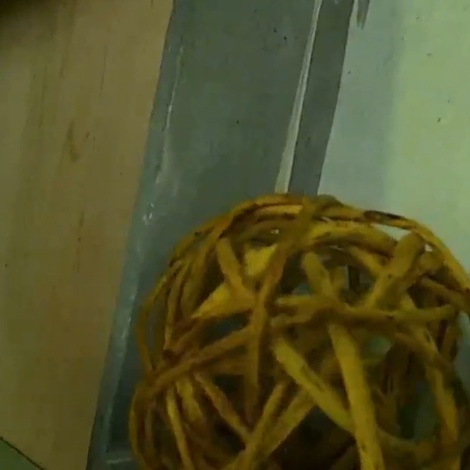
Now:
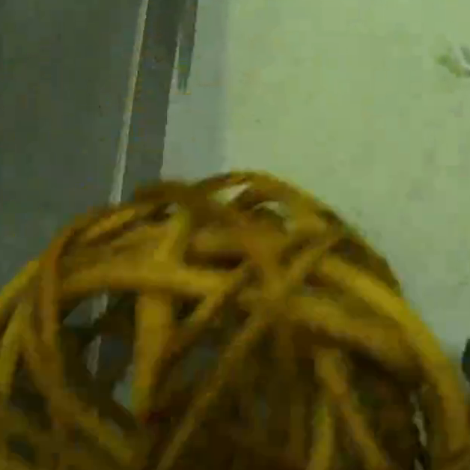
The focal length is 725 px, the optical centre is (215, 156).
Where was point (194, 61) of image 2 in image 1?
out of view
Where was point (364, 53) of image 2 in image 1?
out of view
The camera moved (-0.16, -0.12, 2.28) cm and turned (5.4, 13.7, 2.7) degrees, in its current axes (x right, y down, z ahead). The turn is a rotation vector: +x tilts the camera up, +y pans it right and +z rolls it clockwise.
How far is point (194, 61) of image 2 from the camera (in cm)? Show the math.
Same point in image 1: out of view, so can't triangulate
Depth ≈ 18.1 cm
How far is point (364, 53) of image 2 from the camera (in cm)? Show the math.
Same point in image 1: out of view, so can't triangulate
Depth ≈ 15.5 cm
